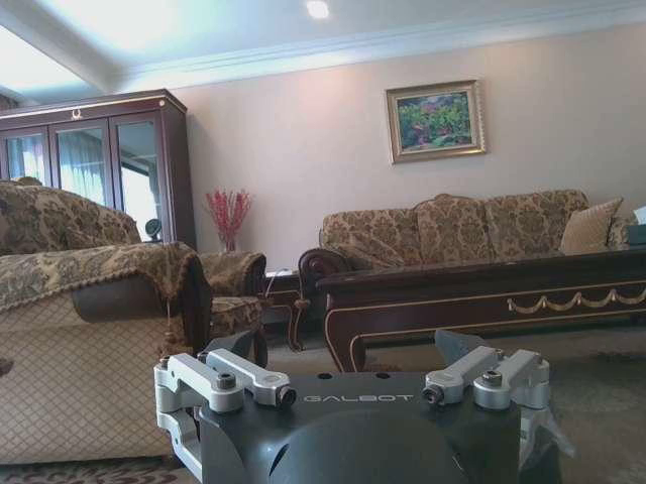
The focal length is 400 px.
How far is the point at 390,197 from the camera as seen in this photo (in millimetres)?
3428

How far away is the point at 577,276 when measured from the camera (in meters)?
1.281

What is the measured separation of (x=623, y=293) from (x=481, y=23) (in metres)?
3.020

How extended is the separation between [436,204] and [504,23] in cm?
174.1

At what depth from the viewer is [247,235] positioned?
3.508m

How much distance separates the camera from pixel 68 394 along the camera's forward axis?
46.36 inches

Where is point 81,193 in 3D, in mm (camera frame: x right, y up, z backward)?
(-1979, 447, -3199)

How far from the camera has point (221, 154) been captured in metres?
3.555

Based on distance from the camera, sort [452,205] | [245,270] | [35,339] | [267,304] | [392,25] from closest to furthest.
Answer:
[35,339] < [245,270] < [267,304] < [452,205] < [392,25]

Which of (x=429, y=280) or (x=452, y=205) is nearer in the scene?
(x=429, y=280)

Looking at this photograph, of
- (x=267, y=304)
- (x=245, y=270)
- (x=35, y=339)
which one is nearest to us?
(x=35, y=339)

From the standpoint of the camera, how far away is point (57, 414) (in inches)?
46.09

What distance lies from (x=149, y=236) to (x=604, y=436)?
3.059 metres

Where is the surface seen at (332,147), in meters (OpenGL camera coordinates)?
(0.064, 0.879, -3.481)

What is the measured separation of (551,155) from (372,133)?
1515 millimetres

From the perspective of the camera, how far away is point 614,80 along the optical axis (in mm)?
3319

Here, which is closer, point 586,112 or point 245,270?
point 245,270

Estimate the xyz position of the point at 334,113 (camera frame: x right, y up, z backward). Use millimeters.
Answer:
(82, 1185, -3492)

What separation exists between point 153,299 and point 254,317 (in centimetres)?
70.5

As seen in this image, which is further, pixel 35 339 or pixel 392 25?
pixel 392 25

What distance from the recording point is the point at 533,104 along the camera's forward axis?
336.2cm

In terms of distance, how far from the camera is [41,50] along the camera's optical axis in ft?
9.436

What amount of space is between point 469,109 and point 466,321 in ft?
8.639
